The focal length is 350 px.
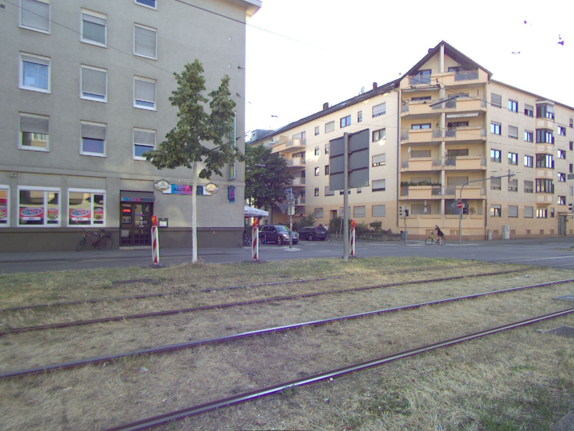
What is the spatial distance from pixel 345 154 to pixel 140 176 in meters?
11.9

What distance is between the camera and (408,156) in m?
36.3

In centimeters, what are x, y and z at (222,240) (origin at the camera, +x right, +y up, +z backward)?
(-400, -149, -2161)

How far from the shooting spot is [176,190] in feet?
65.3

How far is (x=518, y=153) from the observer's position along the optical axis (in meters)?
40.5

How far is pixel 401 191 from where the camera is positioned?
121 ft

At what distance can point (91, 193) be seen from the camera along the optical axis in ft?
69.7

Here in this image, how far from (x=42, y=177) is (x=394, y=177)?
3213cm

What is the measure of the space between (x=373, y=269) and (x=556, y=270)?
5639 mm

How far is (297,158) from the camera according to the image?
170 feet

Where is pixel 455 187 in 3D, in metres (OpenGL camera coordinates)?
(16.60, 2.67, -35.44)

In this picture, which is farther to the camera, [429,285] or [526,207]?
[526,207]

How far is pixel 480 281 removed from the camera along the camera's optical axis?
874 cm

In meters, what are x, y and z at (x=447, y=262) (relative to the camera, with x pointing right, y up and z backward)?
(5.38, -1.51, -12.06)

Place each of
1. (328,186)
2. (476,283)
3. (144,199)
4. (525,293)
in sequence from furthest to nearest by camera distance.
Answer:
(144,199), (328,186), (476,283), (525,293)

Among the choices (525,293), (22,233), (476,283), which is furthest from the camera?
(22,233)

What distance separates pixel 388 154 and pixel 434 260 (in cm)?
2854

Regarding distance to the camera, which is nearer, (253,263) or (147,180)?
(253,263)

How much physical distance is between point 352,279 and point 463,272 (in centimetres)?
324

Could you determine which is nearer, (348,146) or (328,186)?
(348,146)

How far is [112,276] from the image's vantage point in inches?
316

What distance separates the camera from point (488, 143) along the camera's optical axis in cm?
3749

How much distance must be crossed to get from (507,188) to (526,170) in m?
4.53
